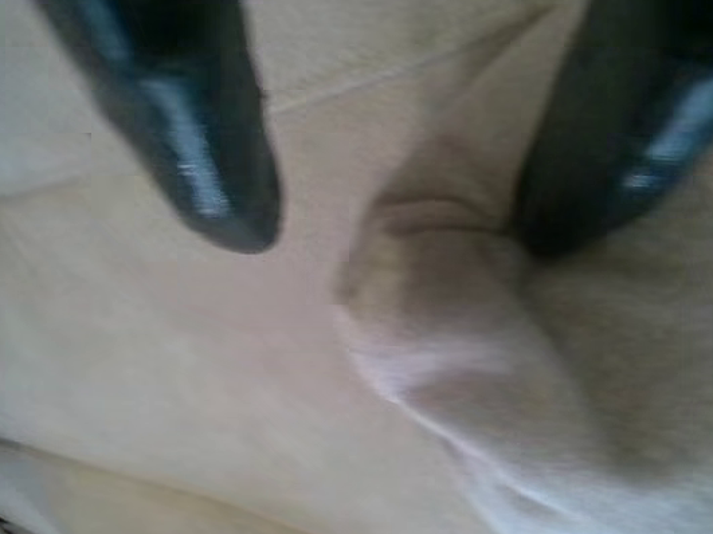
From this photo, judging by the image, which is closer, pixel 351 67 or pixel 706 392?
pixel 706 392

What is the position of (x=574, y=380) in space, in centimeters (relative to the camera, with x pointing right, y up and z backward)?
(3.5, -1.8, -8.6)

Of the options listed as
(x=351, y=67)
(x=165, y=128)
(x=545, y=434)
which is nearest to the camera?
(x=165, y=128)

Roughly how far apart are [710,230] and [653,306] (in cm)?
1.6

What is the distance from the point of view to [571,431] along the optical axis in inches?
3.31

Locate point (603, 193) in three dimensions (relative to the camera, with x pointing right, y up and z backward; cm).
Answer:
(3.5, 1.0, -7.6)

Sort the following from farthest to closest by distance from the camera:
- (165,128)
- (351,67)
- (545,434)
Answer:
1. (351,67)
2. (545,434)
3. (165,128)

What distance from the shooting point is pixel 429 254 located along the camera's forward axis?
91 mm

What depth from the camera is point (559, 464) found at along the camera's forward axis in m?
0.084

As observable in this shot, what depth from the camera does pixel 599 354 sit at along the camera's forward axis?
8.9cm

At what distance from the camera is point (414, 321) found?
83mm

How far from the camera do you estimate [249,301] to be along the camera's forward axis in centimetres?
24.5

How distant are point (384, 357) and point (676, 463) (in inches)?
2.02

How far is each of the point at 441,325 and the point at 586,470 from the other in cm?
3.4

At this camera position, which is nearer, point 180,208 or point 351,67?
point 180,208

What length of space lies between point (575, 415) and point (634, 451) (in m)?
0.013

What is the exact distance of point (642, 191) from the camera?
0.241 feet

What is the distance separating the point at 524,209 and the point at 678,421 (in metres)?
0.044

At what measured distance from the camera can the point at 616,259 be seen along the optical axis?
0.298ft

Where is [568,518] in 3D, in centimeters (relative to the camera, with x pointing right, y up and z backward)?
(3.7, -4.4, -9.3)

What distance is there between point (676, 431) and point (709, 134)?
5.0 centimetres

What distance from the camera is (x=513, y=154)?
101 millimetres

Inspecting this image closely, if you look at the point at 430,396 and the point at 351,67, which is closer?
the point at 430,396
